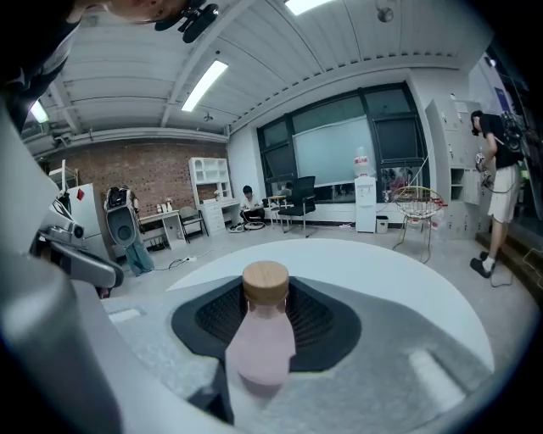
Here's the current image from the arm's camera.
[request] Figure out whether point x=231, y=233 or point x=365, y=233 is nearer the camera.
[reply] point x=365, y=233
[request] Figure out whether point x=156, y=225 or point x=235, y=134 is nearer the camera.
[reply] point x=156, y=225
[request] How far is point x=274, y=125 from where the picture was taken?
[reply] 2.95 m
[request] Estimate the distance between the camera and point x=265, y=105.
[reply] 2.46 m
